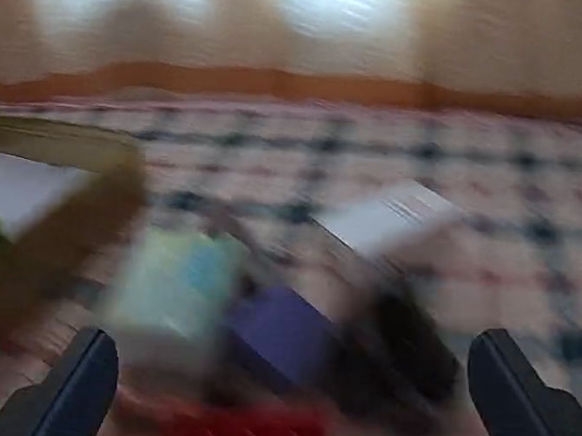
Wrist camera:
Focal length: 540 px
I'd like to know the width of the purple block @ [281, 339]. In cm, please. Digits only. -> 4.8
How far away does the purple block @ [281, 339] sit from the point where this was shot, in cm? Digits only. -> 22.6
